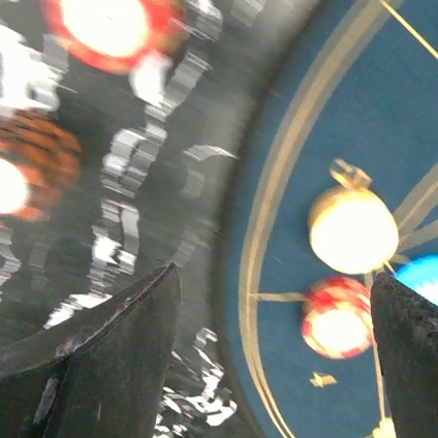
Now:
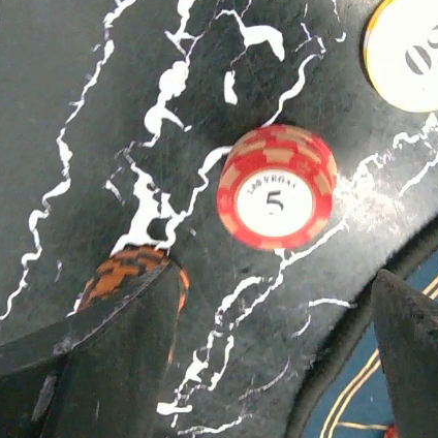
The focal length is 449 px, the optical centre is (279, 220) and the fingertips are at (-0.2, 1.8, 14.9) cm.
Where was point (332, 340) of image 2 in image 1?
[228, 201]
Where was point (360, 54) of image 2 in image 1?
out of view
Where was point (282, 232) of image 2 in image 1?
[126, 51]
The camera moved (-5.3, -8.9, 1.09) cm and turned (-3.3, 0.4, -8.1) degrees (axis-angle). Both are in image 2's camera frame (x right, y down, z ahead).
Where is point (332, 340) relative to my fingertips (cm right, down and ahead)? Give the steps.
Match in image 1: (228, 201)
Lens distortion: small
Corrected for the turn = (228, 201) rotated by (3.3, -0.4, 8.1) degrees = (230, 168)
Disparity in y = 168 - 340 = -172 px
Pixels from centre = 168 - 220 = -52 px
Depth = (focal length × move down - pixels from centre × move ahead) / disparity = (449 × (-8.9) - (-52) × 1.09) / (-172) = (-3996.1 - (-56.68)) / (-172) = -3939.42 / (-172) = 22.9 cm
Right of the camera = (x - centre x) × depth / focal length = (332 - 279) × 22.9 / 449 = 2.7 cm
Down from the camera = (y - centre y) × depth / focal length = (340 - 220) × 22.9 / 449 = 6.1 cm
Offset = (right, down, depth) - fingertips = (2.7, 6.1, 22.9) - (-0.2, 1.8, 14.9) = (2.9, 4.3, 8.0) cm
Between the fingers? no
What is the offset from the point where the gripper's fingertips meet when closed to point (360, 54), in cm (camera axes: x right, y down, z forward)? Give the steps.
Match in image 1: out of view, so can't triangulate
Estimated depth ≈ 14.9 cm
Right of the camera = (x - centre x) × depth / focal length = (360 - 279) × 14.9 / 449 = 2.7 cm
Down from the camera = (y - centre y) × depth / focal length = (54 - 220) × 14.9 / 449 = -5.5 cm
Offset = (right, down, depth) - fingertips = (2.7, -5.5, 14.9) - (-0.2, 1.8, 14.9) = (2.9, -7.3, 0.0) cm
Between the fingers? no
